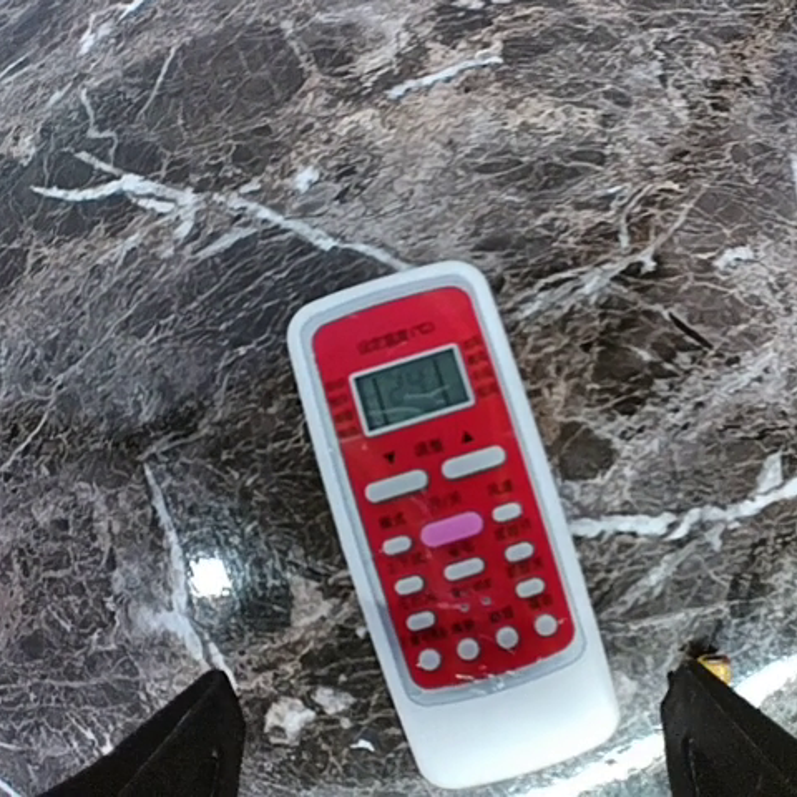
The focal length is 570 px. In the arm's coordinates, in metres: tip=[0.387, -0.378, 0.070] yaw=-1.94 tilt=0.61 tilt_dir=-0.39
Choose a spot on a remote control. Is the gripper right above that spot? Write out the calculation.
Remote control: at (457, 543)
Where the gripper would land: (451, 657)
Offset right in the picture ~ 0.001 m
Offset up in the picture ~ 0.028 m
Picture right, in the arm's axes = (cos(yaw), sin(yaw)) = (cos(-1.94), sin(-1.94)) = (-0.361, -0.933)
Picture up, in the arm's axes = (-sin(yaw), cos(yaw)) = (0.933, -0.361)
Move = offset right * picture right + offset up * picture up = 0.001 * (-0.361, -0.933) + 0.028 * (0.933, -0.361) = (0.026, -0.011) m
New position = tip + move = (0.387, -0.378) + (0.026, -0.011) = (0.413, -0.389) m
Distance to move = sqrt(0.026**2 + (-0.011)**2) = 0.028 m
Lined up (within 0.02 m)? 0.028 >= 0.02, so no
